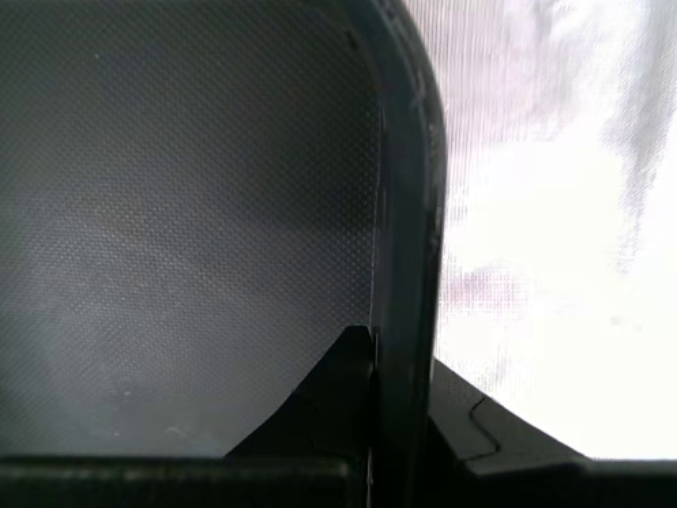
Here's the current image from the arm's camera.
The photo places the point at (589, 49) at a depth of thirteen centimetres.
The point at (643, 315) is at a depth of sixteen centimetres.
The vector from the point at (85, 392) to the point at (177, 350) has a length of four centimetres.
The direct distance between the point at (225, 233) and the point at (602, 258) works out to eleven centimetres.
Relative to the camera, the point at (225, 233) sits at a depth of fifteen centimetres.
The z-distance from the camera to the point at (177, 350) is seventeen centimetres.
Taking depth into account, the point at (643, 315) and the point at (249, 357) are twelve centimetres apart.
As far as I can tell, the point at (602, 258) is fifteen centimetres from the camera.
